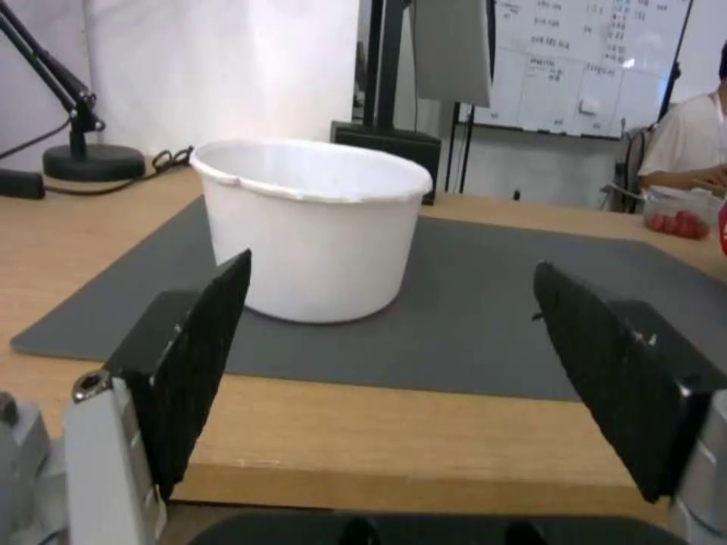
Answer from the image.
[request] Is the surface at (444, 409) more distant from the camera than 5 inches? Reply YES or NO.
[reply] YES
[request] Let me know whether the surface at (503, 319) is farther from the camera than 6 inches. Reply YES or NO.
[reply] YES
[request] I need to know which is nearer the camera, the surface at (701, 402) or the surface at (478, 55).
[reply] the surface at (701, 402)
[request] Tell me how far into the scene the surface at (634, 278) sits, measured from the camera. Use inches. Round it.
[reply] 20 inches
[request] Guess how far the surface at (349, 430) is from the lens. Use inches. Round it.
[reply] 9 inches
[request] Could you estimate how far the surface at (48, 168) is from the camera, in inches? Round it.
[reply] 22 inches
